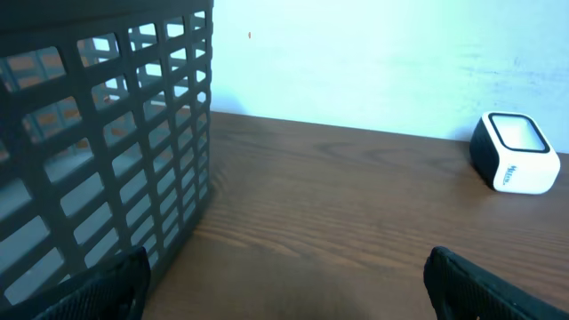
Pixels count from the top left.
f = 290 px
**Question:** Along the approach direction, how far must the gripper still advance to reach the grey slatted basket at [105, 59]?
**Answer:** 9.2 cm or so.

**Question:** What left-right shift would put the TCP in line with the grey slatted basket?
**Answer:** Approximately 9.7 cm left.

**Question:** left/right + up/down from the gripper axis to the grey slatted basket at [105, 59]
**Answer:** Shift 9.7 cm left and 5.4 cm up.

